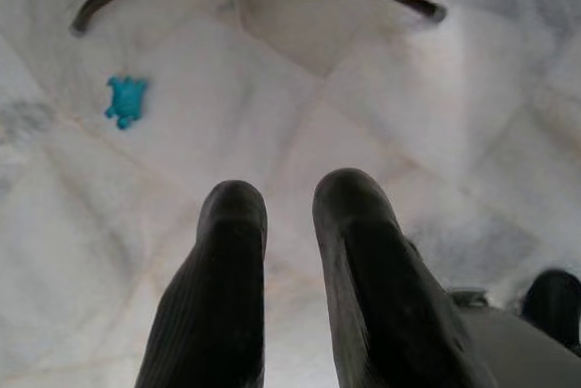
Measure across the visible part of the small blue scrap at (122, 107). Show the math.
True size ≈ 9.1 cm
Edges: (118, 126), (129, 76)
Size in the image = √((129 − 118)² + (126 − 76)²) = 51 px
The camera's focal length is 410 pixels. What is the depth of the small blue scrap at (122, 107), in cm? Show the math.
Distance = focal length × true size / size in the image = 410 × 9.1 / 51 = 73.2 cm
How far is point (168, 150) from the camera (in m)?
0.712
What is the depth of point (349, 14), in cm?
67.2
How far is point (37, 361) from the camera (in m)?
0.747
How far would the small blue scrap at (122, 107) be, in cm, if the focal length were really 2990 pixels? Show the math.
Distance = focal length × true size / size in the image = 2990 × 9.1 / 51 = 533.5 cm
